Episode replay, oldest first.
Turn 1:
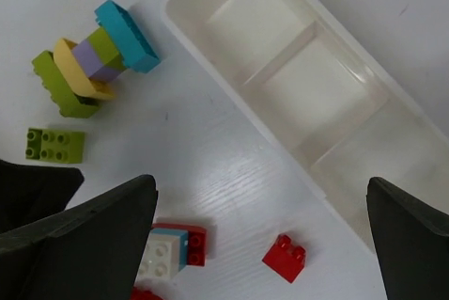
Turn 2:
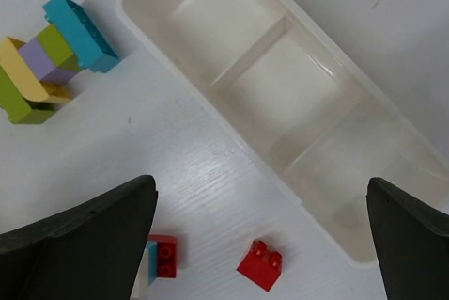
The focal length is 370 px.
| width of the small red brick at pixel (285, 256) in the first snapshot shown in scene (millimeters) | 32 |
